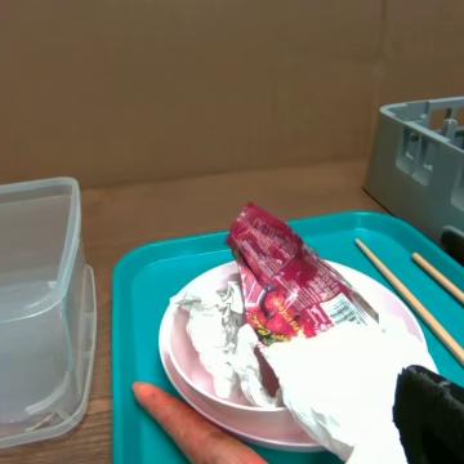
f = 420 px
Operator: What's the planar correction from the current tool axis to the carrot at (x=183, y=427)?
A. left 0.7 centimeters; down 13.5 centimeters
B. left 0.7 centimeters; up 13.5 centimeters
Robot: A
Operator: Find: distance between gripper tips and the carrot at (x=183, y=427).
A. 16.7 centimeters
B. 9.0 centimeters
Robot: A
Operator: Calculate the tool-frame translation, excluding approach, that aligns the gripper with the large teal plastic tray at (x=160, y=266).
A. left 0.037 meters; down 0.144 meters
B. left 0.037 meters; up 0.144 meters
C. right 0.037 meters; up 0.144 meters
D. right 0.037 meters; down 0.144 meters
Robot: A
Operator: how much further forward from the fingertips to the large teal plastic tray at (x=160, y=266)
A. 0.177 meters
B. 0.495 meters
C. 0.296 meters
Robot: C
